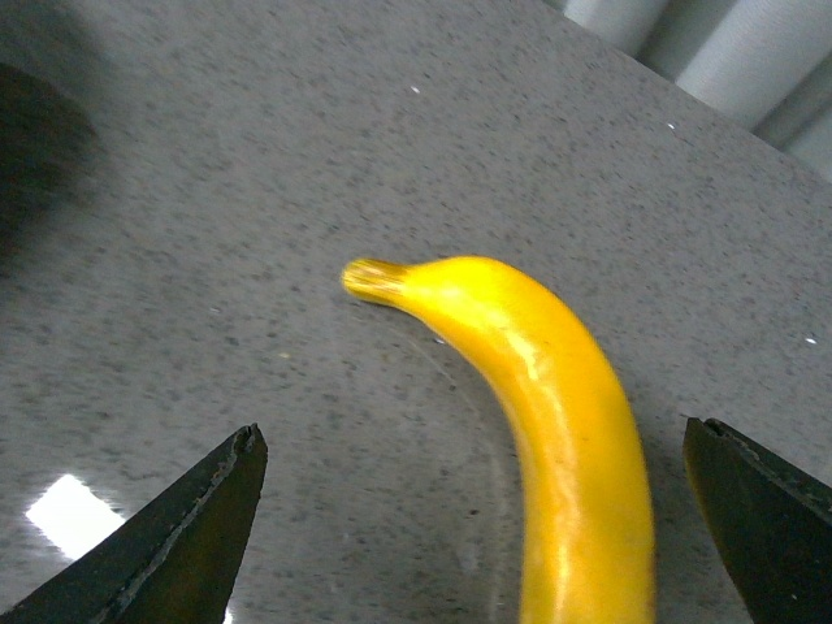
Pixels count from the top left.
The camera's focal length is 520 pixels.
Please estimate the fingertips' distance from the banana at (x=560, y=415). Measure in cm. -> roughly 6.9 cm
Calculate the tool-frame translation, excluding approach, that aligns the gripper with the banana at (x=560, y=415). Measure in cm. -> 3.6 cm right and 3.6 cm down
